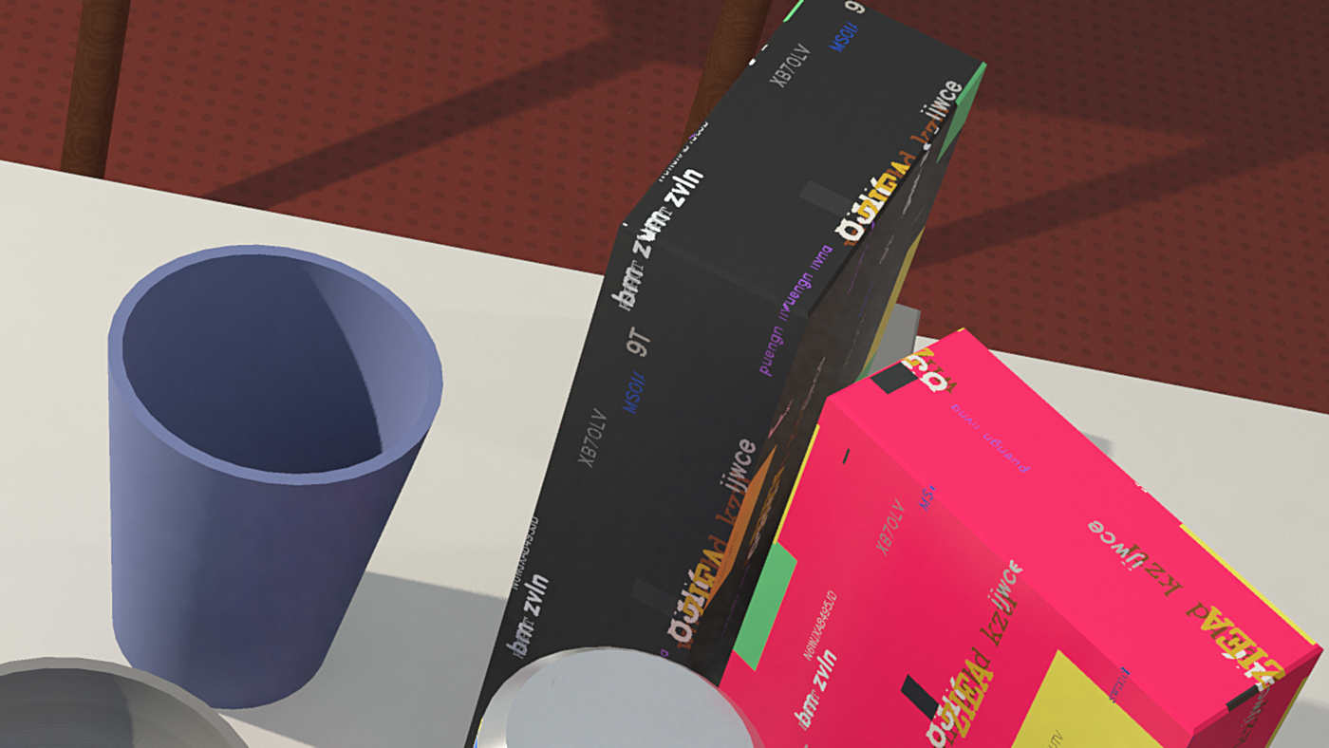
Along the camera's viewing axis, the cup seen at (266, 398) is 0.743 m out.
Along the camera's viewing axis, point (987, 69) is 2.510 m out.
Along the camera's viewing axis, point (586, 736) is 0.580 m out.
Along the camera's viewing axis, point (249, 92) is 2.296 m out.
